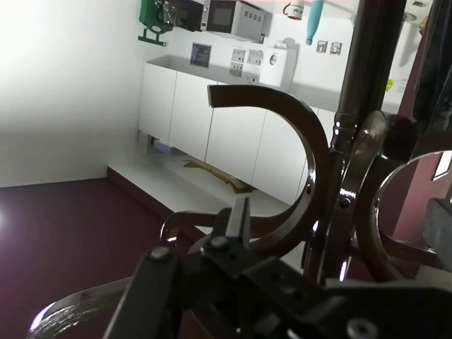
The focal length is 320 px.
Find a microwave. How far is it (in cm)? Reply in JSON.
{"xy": [231, 18], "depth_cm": 248.8}
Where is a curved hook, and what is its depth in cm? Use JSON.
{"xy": [229, 95], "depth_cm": 27.9}
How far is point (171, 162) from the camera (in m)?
3.478
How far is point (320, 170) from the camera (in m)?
0.301
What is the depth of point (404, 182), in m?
1.578
